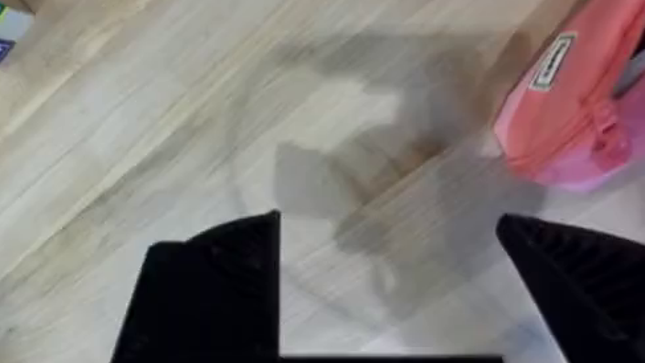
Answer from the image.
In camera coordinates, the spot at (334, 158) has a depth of 37.0 centimeters.
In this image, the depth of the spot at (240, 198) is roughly 38.4 centimeters.
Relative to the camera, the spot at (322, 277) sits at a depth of 38.4 centimeters.
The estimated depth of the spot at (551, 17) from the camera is 33.9 centimeters.
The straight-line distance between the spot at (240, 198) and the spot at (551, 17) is 25.5 centimeters.
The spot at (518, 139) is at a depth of 31.9 centimeters.
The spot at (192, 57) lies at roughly 37.3 centimeters from the camera.
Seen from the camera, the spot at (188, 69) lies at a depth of 37.5 centimeters.
